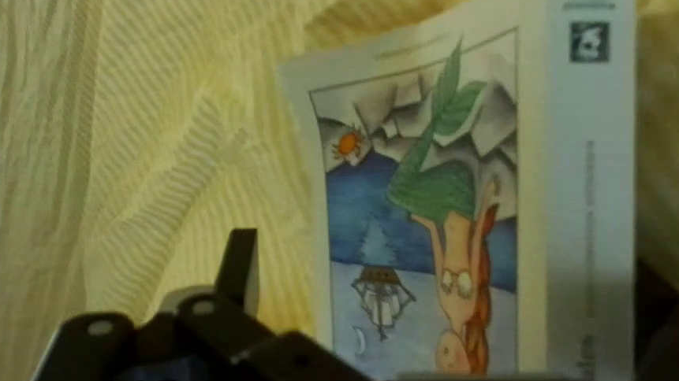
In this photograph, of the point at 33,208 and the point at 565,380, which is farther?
the point at 33,208

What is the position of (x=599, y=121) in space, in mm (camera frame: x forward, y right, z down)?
(128, 56, -15)

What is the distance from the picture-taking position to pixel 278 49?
0.283 meters

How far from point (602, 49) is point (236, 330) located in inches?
3.77

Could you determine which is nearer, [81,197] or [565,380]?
[565,380]

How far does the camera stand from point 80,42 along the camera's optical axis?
58.7cm

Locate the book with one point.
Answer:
(430, 195)

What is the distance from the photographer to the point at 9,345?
84.2 cm

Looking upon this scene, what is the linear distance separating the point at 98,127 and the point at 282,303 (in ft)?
0.779

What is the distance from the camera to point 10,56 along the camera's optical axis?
2.696 ft

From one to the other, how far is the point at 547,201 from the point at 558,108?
2.1 centimetres

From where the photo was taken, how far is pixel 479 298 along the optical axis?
15.7 centimetres

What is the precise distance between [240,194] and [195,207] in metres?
0.045

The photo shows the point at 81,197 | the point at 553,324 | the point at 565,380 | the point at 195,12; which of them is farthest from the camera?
the point at 81,197

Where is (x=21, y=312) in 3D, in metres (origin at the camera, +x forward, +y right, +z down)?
(0.797, -0.448, 0.172)

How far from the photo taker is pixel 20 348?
2.618ft

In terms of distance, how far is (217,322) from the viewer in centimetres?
11.0

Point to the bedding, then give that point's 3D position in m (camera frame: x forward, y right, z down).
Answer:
(154, 149), at (0.383, -0.124, -0.028)

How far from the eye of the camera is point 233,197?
320 millimetres
